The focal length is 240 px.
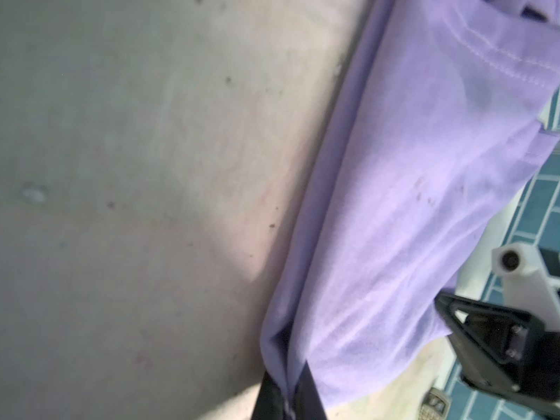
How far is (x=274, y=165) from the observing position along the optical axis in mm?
73

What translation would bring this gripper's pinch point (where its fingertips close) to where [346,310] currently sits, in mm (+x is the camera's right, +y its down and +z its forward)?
(28, -14, 12)

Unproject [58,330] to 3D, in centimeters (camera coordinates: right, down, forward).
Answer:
(-4.7, 2.4, 5.0)

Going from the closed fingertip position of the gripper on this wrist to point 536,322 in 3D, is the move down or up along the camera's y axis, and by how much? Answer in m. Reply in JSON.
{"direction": "down", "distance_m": 0.026}

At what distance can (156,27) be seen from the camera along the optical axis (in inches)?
1.95

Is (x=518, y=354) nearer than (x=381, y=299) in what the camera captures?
No

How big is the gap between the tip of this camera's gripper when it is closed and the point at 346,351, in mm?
43

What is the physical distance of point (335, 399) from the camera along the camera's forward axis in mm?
124

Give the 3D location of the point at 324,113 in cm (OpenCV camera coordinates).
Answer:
(1.5, -2.9, 7.7)

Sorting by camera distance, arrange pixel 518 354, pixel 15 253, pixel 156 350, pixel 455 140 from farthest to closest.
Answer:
pixel 518 354 > pixel 455 140 > pixel 156 350 > pixel 15 253

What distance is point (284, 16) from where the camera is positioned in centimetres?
6.4

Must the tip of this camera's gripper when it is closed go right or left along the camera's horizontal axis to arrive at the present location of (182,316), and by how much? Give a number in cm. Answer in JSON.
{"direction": "left", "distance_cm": 3.0}

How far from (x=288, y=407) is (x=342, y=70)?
0.101 meters

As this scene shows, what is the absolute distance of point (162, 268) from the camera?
0.199ft

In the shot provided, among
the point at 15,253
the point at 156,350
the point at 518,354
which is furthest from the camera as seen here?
the point at 518,354

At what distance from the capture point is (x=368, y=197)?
8.4 centimetres

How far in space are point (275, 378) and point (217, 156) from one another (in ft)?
0.222

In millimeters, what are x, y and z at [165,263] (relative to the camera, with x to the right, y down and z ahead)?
(-29, 13, 61)

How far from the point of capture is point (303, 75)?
0.071 meters

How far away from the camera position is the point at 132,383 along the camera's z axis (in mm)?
63

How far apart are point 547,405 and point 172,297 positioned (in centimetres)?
24.5

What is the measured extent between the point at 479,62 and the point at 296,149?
0.092 metres

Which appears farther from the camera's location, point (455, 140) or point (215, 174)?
point (455, 140)

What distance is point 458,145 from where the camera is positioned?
102mm

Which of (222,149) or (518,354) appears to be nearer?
(222,149)

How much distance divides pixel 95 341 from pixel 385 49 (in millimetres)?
111

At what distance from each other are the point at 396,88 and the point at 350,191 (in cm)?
3.5
